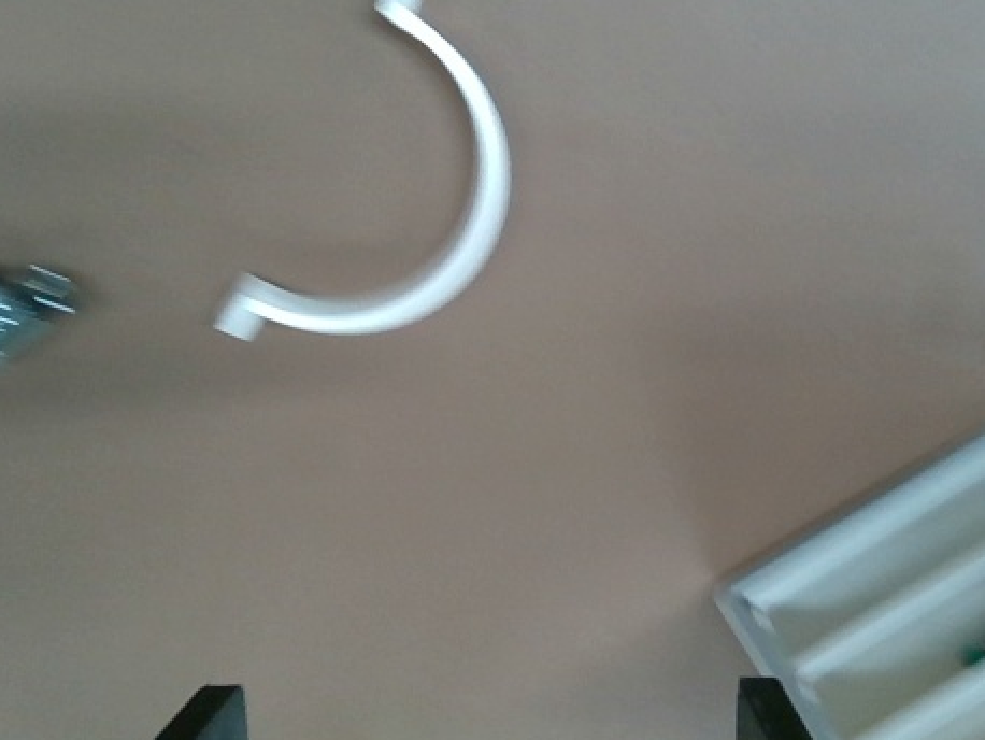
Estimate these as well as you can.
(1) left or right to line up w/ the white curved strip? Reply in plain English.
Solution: The answer is left.
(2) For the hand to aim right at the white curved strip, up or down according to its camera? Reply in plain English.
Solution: Up, in its own frame.
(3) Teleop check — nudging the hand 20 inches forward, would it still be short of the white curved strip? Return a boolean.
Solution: False
